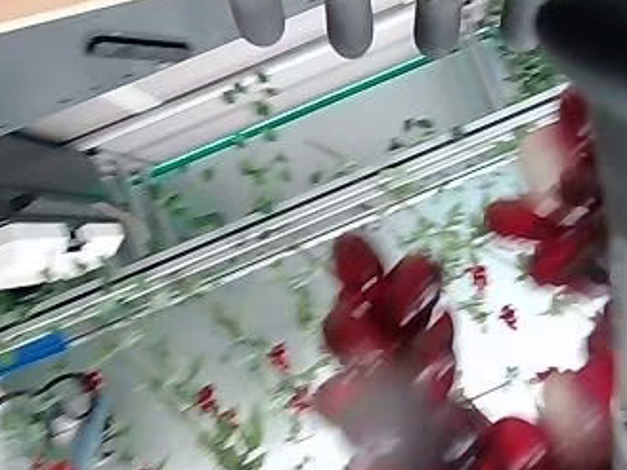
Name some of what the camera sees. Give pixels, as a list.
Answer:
- grapes [450,465]

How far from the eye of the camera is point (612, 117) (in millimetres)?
62

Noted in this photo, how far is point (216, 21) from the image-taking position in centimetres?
75.8

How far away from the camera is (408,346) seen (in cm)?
18.4

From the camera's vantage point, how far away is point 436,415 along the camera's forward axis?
17.7 centimetres

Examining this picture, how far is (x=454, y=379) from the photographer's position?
0.182m

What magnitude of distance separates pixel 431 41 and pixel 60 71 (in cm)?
68.2

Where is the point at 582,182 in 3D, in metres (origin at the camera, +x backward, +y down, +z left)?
(-0.169, -0.015, -0.079)

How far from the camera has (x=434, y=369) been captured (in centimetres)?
18.0

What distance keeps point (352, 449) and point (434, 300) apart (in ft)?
0.172

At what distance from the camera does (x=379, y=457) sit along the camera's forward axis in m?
0.180

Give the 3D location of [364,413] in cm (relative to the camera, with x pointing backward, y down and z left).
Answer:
(-18.3, 5.5, -1.6)

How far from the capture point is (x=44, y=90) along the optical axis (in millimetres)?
787
